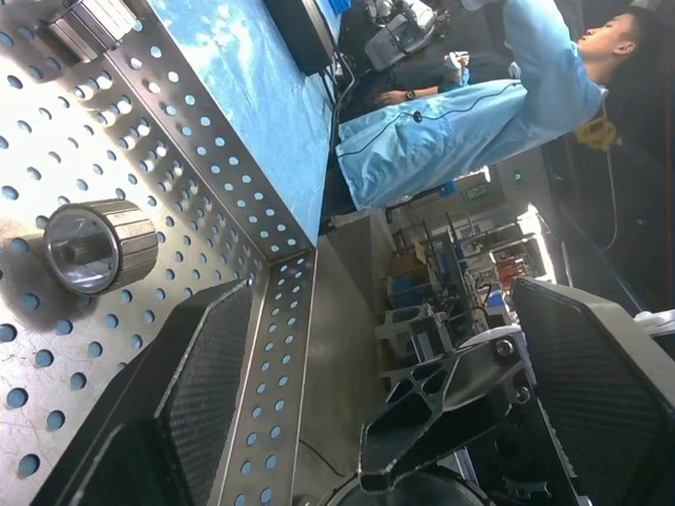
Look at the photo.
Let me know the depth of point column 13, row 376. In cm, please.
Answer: 13.5
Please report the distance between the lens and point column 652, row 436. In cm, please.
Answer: 6.0
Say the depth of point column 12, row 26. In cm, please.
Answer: 18.0
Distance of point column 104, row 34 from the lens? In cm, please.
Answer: 19.7
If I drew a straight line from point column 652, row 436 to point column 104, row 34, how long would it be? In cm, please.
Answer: 25.0
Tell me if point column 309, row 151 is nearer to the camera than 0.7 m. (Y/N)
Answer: Y
